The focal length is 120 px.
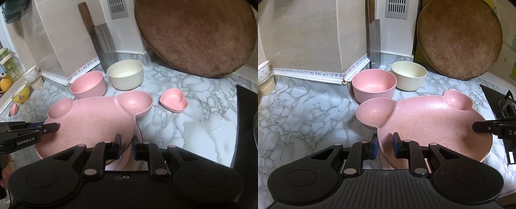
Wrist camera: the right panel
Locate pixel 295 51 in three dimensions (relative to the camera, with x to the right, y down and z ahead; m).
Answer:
(-0.274, -0.168, 0.261)

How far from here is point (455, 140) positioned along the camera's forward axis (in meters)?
0.170

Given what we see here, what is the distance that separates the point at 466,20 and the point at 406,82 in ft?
1.078

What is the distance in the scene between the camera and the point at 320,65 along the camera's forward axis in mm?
277

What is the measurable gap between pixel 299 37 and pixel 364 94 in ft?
0.823

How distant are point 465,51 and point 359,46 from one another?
0.386m

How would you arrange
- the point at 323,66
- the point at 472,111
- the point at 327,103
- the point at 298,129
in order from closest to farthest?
the point at 472,111, the point at 298,129, the point at 323,66, the point at 327,103

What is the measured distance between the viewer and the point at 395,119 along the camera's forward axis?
0.616 feet

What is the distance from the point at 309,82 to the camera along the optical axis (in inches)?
12.33

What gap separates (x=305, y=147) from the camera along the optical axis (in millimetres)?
207

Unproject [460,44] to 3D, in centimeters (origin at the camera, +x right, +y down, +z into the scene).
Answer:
(27.4, -23.0, 33.9)

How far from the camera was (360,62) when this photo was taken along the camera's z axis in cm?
35.1

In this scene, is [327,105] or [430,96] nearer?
[430,96]

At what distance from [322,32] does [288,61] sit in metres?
0.209

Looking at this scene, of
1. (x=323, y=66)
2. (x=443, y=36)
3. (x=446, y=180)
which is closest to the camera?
(x=446, y=180)

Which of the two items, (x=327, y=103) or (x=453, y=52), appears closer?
(x=327, y=103)

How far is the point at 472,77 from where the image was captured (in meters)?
0.420

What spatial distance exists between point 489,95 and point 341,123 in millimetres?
578

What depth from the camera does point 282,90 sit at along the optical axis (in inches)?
13.53

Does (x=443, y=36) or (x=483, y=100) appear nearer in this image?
(x=443, y=36)

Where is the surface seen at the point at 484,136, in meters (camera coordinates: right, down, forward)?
(0.160, 0.047, 0.141)

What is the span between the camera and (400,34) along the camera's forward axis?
38.7cm

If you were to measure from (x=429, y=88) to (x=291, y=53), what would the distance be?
0.473 m
